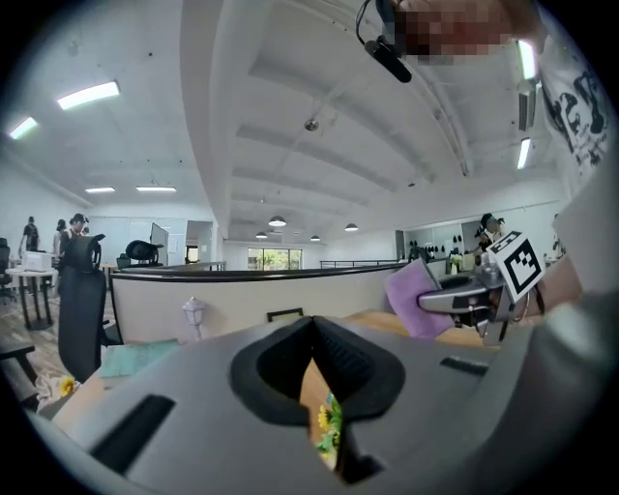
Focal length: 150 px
(1) What's the depth to the surface at (x=305, y=153) (metres)?
Solution: About 3.02 m
(2) Which is closest to the camera between the surface at (x=427, y=334) and the surface at (x=236, y=281)?
Solution: The surface at (x=427, y=334)
(3) Is the surface at (x=243, y=117) nearer than 1 m to the camera or not?
Solution: Nope
(4) Give me the depth of the surface at (x=354, y=148). (in metres)
Solution: About 2.84 m
(5) How far is the surface at (x=305, y=153) away from the surface at (x=243, y=117) (metres)?
Solution: About 1.52 m
(6) Compute the depth of the surface at (x=278, y=295) in camera coordinates. (in metres)
Solution: About 0.56 m
(7) I'd like the distance from the camera to the surface at (x=241, y=119). (in metres)
Solution: About 2.05 m
